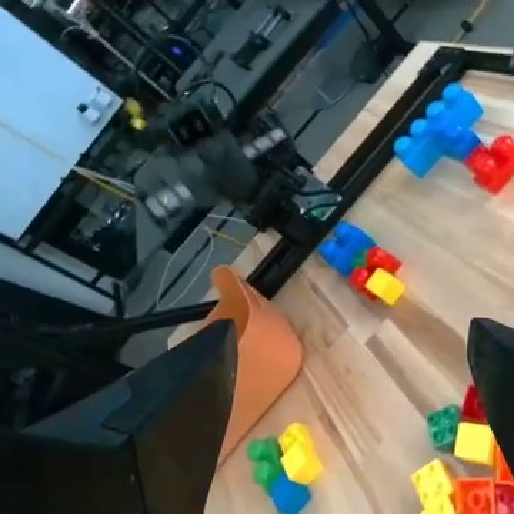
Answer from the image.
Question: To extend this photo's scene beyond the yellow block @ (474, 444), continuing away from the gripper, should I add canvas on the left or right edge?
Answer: Right.

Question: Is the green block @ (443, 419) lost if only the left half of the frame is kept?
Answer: Yes.

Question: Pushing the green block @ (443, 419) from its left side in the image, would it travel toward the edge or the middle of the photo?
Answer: The edge.

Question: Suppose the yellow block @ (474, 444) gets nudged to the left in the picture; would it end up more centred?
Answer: Yes.

